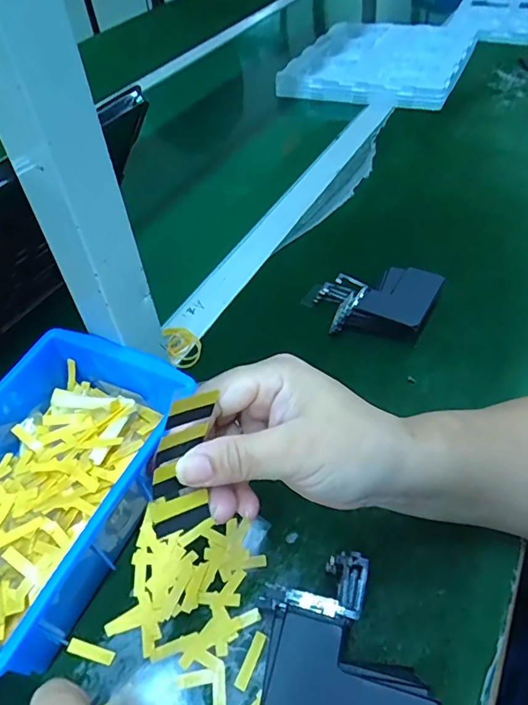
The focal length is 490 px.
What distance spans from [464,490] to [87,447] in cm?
25.1

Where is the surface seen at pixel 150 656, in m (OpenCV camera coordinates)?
(-0.066, 0.178, 0.286)

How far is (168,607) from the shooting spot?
0.999 feet

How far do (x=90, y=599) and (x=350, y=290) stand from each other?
331 millimetres

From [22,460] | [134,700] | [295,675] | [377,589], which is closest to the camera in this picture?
[295,675]

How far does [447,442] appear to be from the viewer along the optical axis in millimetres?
246

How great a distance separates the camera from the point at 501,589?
0.992ft

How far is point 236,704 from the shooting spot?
0.884 ft

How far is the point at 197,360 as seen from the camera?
1.462ft

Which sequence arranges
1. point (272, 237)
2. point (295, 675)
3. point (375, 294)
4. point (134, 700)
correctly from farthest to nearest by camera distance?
point (272, 237)
point (375, 294)
point (134, 700)
point (295, 675)

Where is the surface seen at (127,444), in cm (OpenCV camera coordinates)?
(-10.2, 6.9, 36.7)

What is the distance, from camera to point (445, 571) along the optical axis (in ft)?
1.015

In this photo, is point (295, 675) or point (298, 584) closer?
point (295, 675)

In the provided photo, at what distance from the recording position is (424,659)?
27.8cm

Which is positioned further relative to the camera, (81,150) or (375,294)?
(375,294)

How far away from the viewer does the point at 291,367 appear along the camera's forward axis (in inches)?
9.01

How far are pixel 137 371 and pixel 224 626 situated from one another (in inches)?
7.09

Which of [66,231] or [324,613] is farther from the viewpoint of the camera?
[66,231]

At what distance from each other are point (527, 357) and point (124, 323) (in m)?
0.353

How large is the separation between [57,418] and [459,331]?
14.27 inches

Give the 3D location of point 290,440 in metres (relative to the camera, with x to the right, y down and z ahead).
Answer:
(0.011, 0.038, 0.208)

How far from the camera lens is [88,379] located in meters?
0.405
